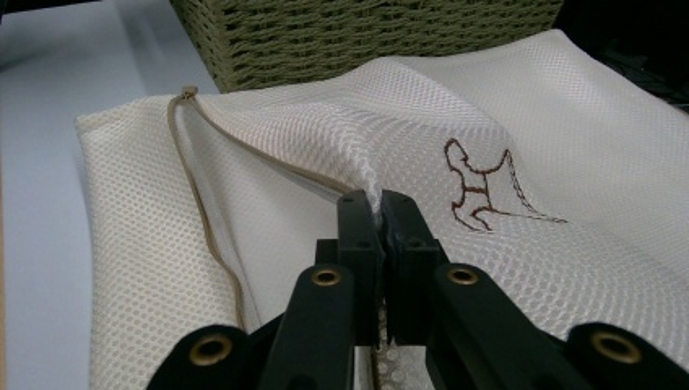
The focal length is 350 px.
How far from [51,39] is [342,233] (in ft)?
1.344

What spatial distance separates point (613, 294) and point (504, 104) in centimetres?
19.3

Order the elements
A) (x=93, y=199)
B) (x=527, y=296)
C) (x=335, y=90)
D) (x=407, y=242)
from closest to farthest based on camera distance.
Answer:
(x=407, y=242)
(x=527, y=296)
(x=93, y=199)
(x=335, y=90)

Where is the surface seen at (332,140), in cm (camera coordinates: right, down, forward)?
(-0.5, -2.5, 16.6)

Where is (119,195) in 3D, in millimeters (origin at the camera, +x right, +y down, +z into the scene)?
(-139, 1, 218)

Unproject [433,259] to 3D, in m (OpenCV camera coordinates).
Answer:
(0.020, 0.014, 0.078)

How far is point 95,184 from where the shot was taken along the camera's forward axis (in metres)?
0.224

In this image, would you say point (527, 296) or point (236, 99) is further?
point (236, 99)

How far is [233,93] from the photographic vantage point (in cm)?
26.6

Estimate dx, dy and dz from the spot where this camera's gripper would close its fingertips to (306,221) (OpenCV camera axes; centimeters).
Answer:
(-3.0, 0.9, 8.9)

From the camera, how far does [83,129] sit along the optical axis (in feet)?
0.810

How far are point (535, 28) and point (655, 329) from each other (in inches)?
13.21

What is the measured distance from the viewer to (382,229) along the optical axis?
3.86 inches

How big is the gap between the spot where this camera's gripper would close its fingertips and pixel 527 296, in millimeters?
101

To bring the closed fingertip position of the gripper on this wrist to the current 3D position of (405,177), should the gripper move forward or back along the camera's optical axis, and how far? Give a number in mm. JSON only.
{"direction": "forward", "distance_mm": 73}

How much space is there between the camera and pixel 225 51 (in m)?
0.240

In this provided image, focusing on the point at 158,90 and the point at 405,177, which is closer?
the point at 405,177

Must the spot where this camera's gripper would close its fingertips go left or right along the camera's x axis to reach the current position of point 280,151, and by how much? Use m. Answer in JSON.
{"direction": "left", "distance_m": 0.044}

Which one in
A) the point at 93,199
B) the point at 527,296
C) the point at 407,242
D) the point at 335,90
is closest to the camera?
the point at 407,242

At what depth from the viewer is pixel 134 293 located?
18.3 cm

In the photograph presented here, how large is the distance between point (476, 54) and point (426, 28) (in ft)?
0.226

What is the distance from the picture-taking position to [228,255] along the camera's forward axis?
0.662ft

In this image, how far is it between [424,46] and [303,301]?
0.314 m

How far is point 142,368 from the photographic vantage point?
0.536 feet

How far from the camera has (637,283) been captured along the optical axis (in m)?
0.175

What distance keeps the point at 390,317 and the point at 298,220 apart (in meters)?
0.127

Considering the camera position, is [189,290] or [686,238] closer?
[189,290]
